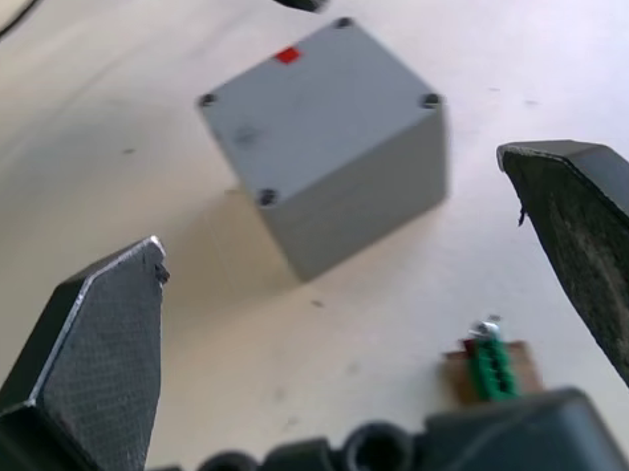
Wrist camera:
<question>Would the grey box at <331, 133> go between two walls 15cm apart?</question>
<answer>yes</answer>
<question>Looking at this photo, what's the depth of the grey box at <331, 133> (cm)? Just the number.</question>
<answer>19.5</answer>
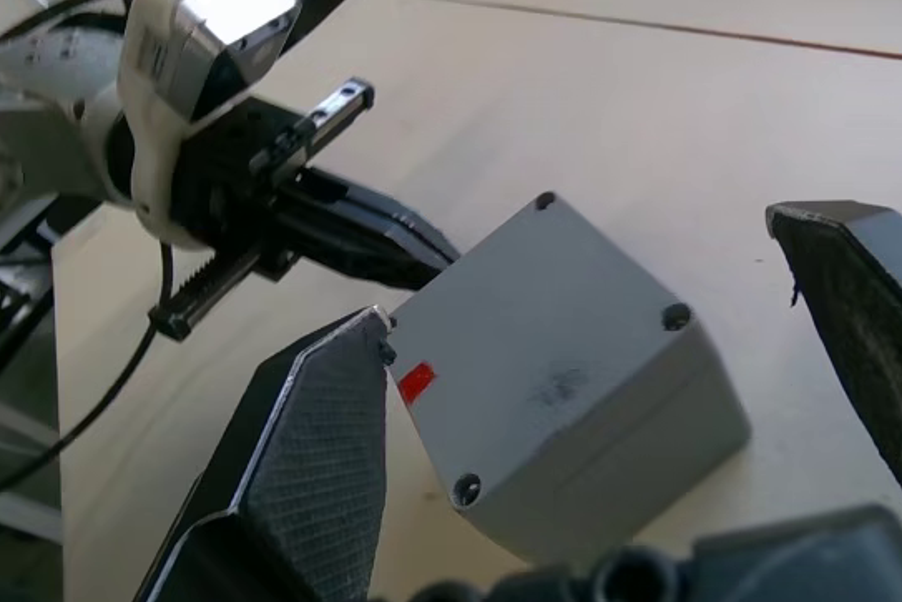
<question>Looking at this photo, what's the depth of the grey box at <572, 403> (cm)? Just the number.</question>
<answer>14.8</answer>
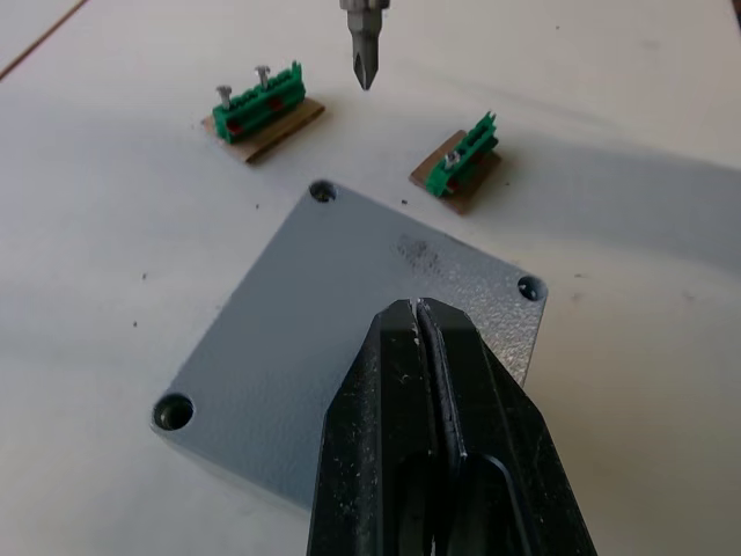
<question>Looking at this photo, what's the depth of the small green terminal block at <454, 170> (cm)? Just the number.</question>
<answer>19.4</answer>
